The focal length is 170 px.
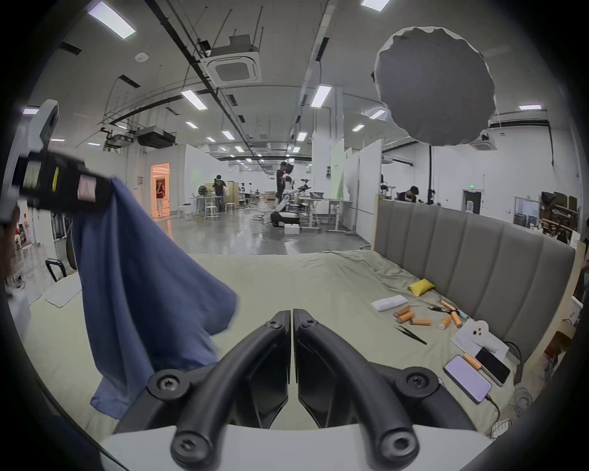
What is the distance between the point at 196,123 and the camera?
5596 mm

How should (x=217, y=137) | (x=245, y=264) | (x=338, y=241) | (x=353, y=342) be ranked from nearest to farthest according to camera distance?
(x=353, y=342) → (x=245, y=264) → (x=338, y=241) → (x=217, y=137)

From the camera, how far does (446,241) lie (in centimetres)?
52.9

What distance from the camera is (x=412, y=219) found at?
2.411 ft

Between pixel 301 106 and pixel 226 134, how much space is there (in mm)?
3319

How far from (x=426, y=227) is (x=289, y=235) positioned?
2.90m

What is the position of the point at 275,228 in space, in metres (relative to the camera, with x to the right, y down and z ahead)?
(-0.451, -0.163, 4.060)

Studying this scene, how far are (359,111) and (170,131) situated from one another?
7575mm

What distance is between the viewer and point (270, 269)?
2.774ft

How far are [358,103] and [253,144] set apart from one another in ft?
16.17

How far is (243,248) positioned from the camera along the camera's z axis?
8.886 feet

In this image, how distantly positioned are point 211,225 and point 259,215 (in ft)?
5.46

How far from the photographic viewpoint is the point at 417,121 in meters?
0.76

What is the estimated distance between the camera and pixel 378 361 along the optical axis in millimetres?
321

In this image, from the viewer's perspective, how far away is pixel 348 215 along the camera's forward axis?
3.95 m

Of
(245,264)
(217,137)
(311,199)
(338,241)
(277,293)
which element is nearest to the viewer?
(277,293)

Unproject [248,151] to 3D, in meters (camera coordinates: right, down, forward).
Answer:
(-2.085, -3.811, 7.100)

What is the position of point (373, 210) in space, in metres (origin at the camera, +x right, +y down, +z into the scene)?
(1.289, -0.409, 2.647)

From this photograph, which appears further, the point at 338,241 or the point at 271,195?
the point at 271,195

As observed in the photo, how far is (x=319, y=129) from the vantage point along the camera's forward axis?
17.563 feet

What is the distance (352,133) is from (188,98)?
6.32 meters

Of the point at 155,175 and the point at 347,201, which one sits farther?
the point at 155,175

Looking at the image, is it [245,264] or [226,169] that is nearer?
[245,264]
